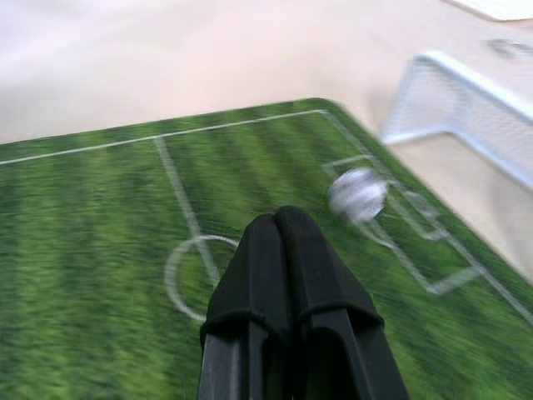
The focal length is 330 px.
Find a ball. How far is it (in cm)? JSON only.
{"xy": [358, 193], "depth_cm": 14.2}
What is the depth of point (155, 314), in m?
0.113
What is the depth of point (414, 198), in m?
0.170
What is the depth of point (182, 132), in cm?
18.5
